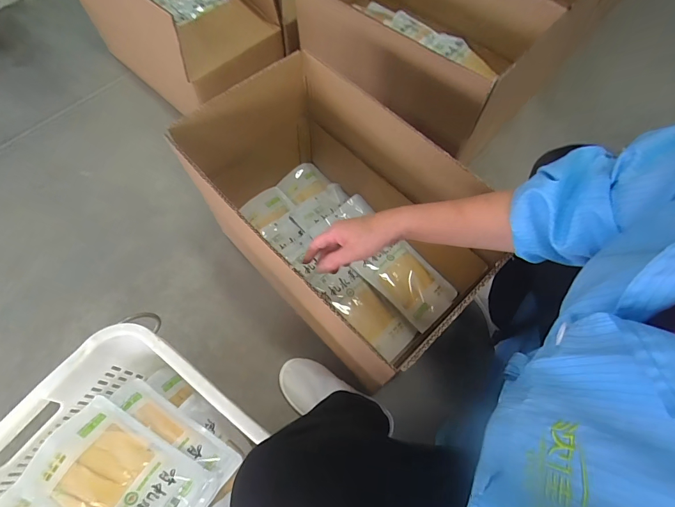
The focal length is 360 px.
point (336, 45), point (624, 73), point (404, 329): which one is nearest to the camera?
point (404, 329)

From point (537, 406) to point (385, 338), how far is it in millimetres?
479

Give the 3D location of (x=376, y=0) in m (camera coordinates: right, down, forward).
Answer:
(0.119, -0.776, 1.107)

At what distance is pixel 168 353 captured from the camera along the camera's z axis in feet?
1.796

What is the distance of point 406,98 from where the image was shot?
2.839 ft

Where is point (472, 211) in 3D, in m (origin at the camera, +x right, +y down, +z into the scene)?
(0.168, -0.052, 0.448)

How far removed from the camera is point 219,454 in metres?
0.593

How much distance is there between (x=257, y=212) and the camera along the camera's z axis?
871mm

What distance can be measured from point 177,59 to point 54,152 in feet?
1.612

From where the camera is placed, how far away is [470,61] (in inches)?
39.63

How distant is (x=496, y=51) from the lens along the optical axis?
1031 mm

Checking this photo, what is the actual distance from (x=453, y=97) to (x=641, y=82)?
835 mm

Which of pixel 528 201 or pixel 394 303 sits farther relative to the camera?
pixel 394 303

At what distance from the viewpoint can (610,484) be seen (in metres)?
0.191

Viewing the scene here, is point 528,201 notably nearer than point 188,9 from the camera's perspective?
Yes

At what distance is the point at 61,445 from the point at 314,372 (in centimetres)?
40.7

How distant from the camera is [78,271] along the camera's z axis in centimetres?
84.5

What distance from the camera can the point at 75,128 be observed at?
40.89 inches

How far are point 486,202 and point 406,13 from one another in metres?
0.864

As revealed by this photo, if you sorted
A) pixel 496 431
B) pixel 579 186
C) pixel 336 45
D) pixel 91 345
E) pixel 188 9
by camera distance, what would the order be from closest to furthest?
1. pixel 496 431
2. pixel 579 186
3. pixel 91 345
4. pixel 336 45
5. pixel 188 9

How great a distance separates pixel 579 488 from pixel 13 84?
166.9cm

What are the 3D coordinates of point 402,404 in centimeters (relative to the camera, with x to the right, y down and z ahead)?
(13.6, 31.7, 75.4)

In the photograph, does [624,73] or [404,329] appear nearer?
[404,329]
